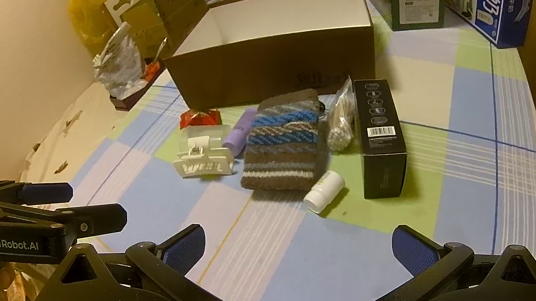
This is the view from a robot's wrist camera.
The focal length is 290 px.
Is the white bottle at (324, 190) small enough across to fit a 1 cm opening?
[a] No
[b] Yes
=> [a] No
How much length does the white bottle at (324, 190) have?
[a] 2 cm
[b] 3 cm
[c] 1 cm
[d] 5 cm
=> [d] 5 cm
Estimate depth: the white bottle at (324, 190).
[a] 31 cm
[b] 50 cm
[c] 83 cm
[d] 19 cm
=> [a] 31 cm
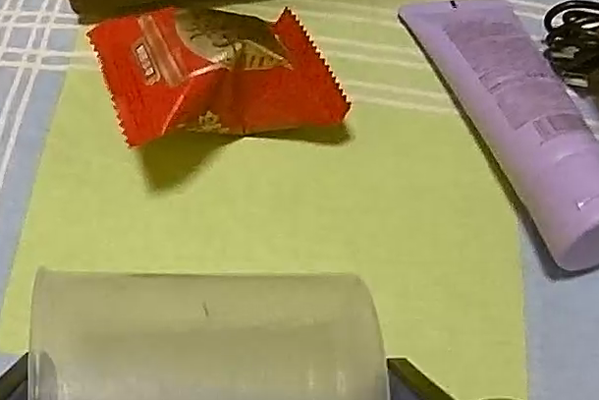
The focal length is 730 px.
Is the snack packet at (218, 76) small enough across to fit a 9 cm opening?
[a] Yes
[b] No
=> [a] Yes
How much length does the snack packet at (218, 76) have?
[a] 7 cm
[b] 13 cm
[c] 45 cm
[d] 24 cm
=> [a] 7 cm
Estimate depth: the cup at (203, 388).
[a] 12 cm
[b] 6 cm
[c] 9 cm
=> [a] 12 cm
